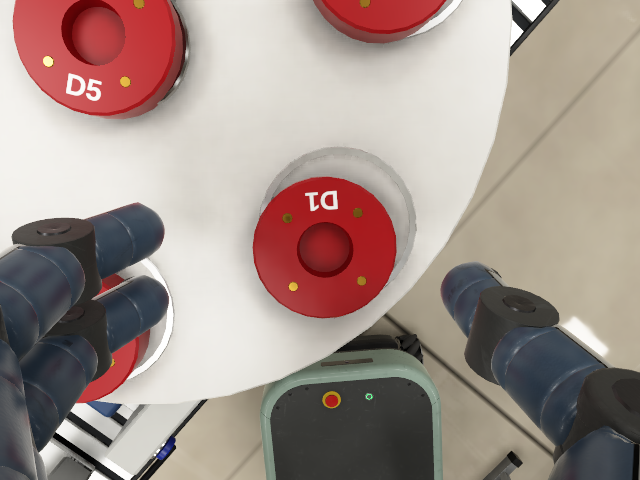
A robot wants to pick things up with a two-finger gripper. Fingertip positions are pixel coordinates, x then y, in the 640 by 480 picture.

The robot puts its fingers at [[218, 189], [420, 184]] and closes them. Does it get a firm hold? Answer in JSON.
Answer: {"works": false, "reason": "slips"}

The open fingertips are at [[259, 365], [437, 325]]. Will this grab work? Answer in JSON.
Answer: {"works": false, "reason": "misses"}

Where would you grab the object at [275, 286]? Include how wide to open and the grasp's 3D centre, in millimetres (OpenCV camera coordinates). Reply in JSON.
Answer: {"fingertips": [[231, 266], [417, 222]], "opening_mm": 78, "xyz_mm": [2, 2, 174]}

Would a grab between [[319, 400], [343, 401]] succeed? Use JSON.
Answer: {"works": true}

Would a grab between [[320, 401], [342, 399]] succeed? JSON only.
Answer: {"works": true}

